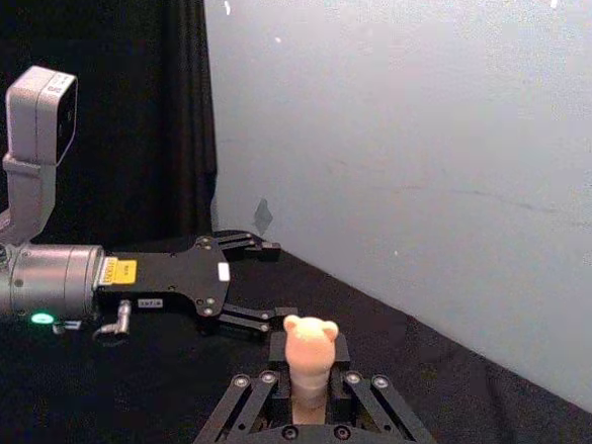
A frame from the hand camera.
Question: Range to the spot at x=559, y=276?
Answer: Approximately 15.0 inches.

Question: The spot at x=473, y=261 — depth?
Answer: About 17.7 inches.

Question: Camera distance of the spot at x=544, y=261?
Answer: About 15.3 inches.

